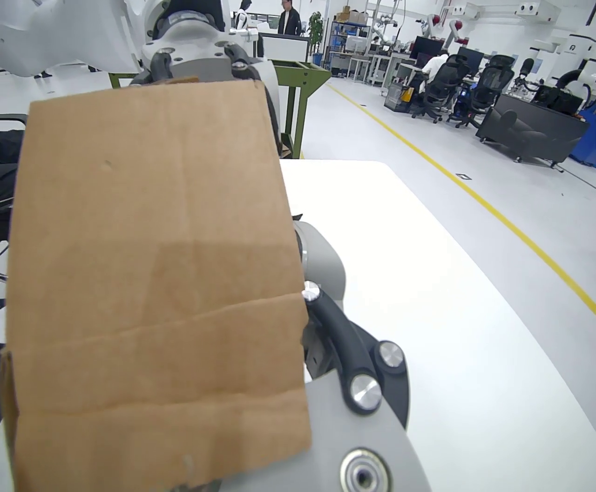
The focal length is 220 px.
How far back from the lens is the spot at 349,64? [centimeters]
approximately 551.6 centimeters

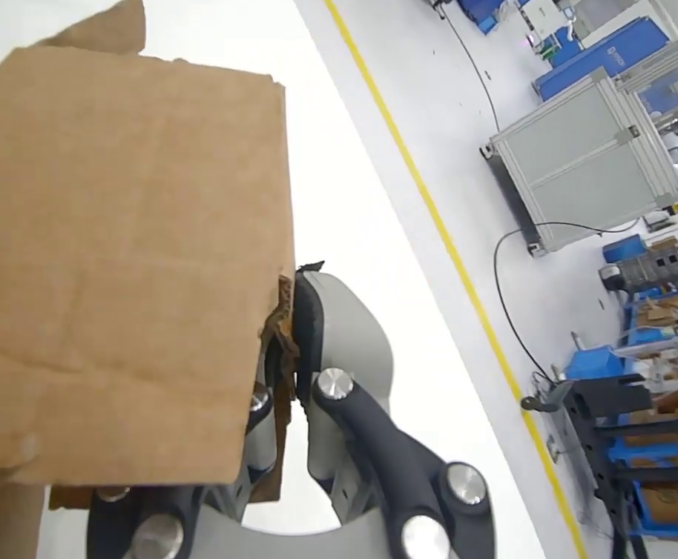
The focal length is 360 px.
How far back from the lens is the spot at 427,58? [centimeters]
approximately 296.2 centimeters

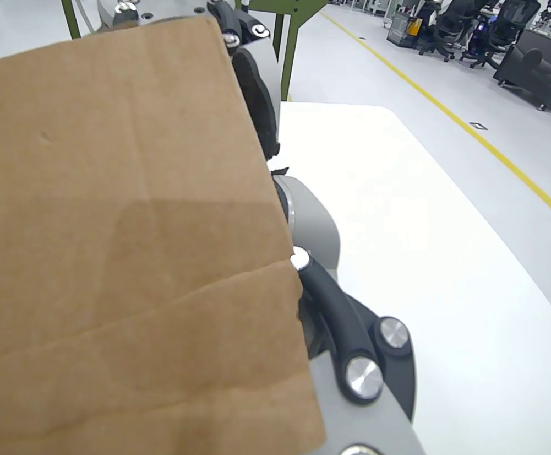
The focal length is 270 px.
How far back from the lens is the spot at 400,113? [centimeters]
approximately 217.5 centimeters

